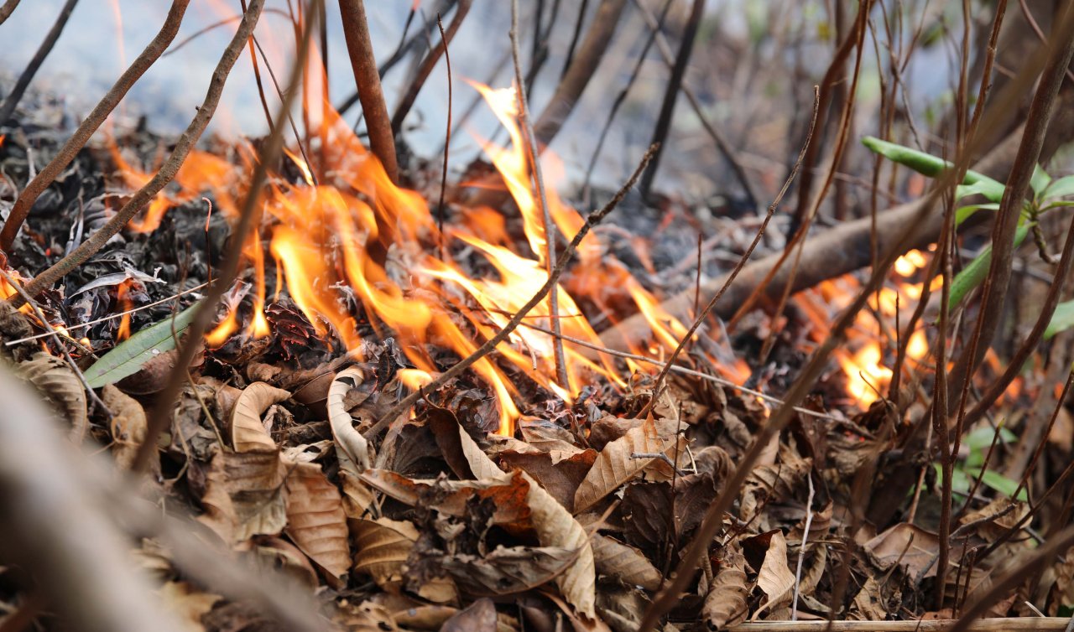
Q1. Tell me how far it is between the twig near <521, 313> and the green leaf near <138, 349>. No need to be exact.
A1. around 257 millimeters

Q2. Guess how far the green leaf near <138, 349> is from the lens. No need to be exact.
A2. around 613 millimeters

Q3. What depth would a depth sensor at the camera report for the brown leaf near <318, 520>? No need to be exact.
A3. around 554 millimeters

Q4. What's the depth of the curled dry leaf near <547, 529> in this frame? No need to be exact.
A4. around 560 millimeters

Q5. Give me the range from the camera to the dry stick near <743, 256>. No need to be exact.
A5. around 656 millimeters

